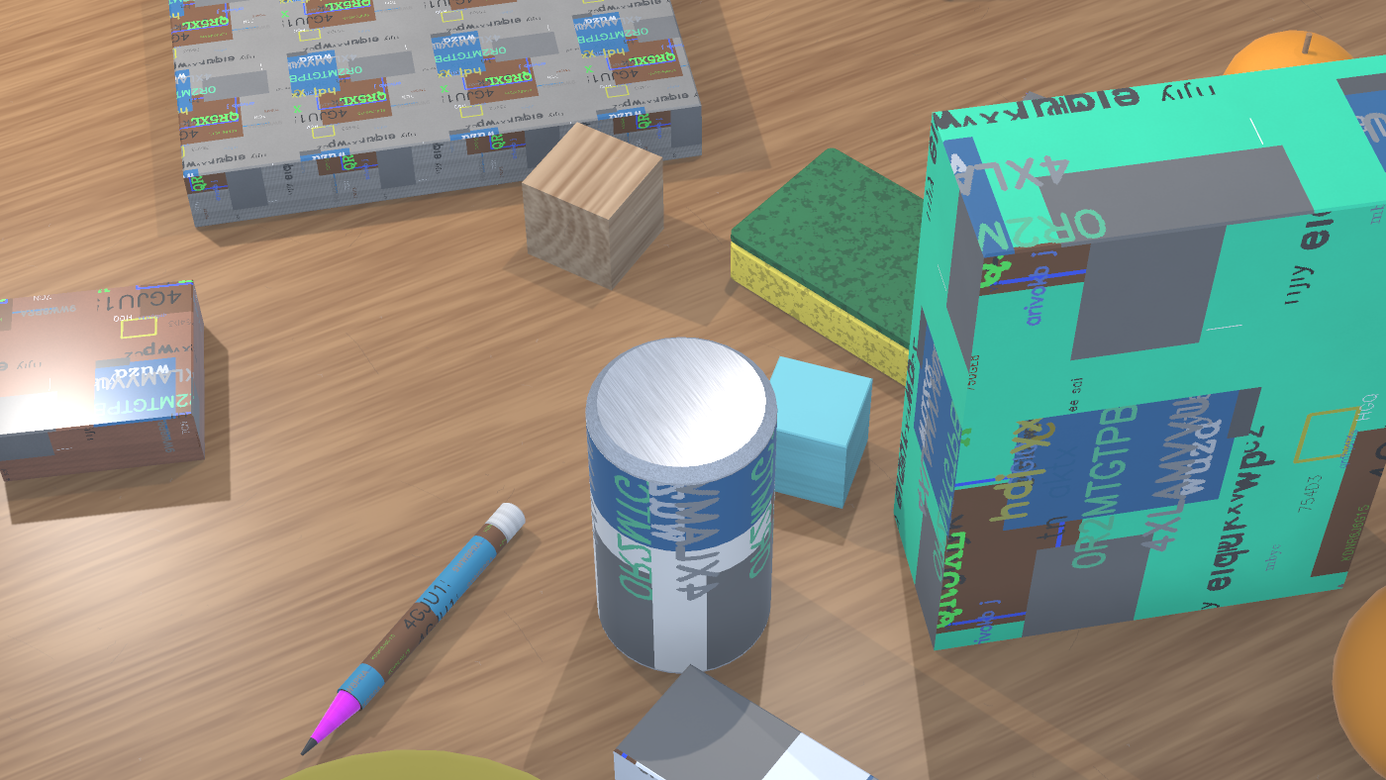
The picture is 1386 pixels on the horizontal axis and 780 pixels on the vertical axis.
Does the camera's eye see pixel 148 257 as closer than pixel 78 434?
No

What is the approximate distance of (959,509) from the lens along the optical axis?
82.3 cm

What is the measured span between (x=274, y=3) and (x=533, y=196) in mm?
182

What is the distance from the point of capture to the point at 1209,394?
79.9 centimetres

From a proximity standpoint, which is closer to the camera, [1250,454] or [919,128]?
[1250,454]

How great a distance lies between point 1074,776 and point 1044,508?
10.1cm

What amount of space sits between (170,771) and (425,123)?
318 millimetres

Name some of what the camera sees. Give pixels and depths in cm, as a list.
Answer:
- cube (594, 205): 98.3 cm
- box (101, 380): 94.1 cm

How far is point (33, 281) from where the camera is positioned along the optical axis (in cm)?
101.6

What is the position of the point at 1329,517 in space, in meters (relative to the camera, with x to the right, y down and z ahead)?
(0.233, 0.047, 0.867)

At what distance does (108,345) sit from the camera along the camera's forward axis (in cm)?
95.3

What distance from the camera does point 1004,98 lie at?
1088 mm

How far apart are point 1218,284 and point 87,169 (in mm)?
539

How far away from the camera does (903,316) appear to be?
96.0cm

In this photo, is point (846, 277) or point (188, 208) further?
point (188, 208)

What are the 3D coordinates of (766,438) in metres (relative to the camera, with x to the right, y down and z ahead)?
(0.025, 0.016, 0.803)

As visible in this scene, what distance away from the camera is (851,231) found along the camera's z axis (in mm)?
991

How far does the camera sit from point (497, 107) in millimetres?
1039
